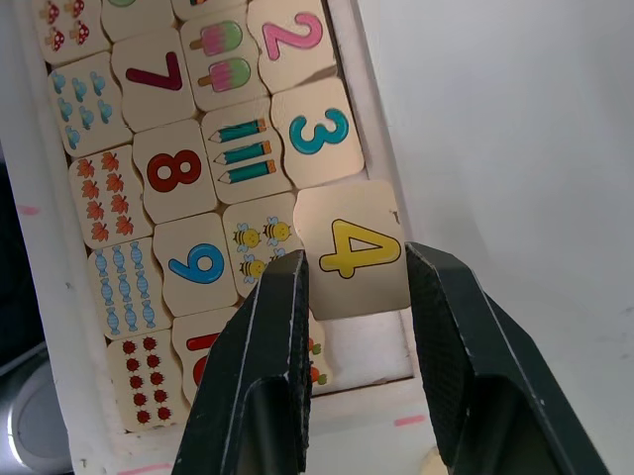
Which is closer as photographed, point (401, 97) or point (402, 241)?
point (402, 241)

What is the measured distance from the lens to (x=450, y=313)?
0.225ft

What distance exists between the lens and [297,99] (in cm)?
14.0

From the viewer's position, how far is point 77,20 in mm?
148

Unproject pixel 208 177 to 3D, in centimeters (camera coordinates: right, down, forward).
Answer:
(-4.0, -2.2, 14.4)

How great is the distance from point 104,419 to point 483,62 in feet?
0.655

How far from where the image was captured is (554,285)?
136 mm

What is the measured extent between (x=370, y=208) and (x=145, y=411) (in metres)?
0.120

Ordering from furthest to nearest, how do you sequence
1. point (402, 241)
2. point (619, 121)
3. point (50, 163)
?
point (50, 163)
point (619, 121)
point (402, 241)

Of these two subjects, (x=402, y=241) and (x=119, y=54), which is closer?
(x=402, y=241)

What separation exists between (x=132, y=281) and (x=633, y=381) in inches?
7.32

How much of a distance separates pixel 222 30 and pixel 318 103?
46mm

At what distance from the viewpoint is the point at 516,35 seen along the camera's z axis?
135mm

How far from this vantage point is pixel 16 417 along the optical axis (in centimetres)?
27.1

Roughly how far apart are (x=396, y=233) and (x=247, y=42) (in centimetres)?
9.5

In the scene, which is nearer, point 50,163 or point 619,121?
point 619,121

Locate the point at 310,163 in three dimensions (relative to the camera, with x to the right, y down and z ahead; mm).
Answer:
(-2, -26, 140)

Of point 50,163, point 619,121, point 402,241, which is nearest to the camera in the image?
point 402,241

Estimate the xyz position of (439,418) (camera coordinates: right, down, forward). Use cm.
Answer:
(2.4, 3.6, 7.6)

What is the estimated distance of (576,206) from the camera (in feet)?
0.443

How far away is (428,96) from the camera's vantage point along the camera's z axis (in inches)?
5.45

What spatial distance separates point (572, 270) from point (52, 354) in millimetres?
204

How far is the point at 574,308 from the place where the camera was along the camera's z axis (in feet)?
0.446
